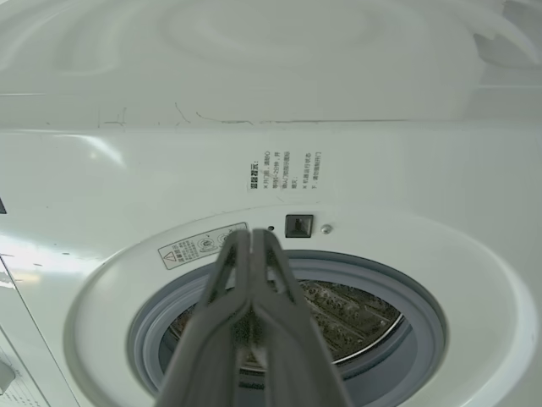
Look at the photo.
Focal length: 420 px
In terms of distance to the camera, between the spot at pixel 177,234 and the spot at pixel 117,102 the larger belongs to the spot at pixel 177,234.
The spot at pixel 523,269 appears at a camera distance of 35.2cm.
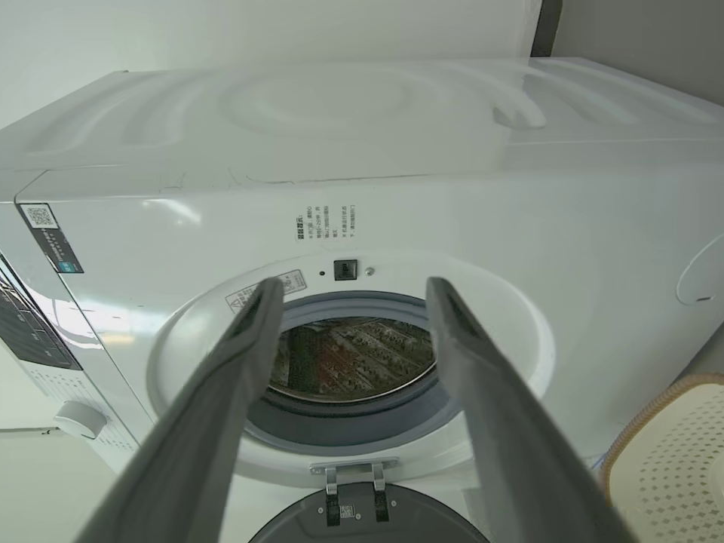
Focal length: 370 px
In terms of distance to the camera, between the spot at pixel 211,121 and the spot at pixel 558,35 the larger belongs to the spot at pixel 558,35.
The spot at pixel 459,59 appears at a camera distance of 78.2cm.
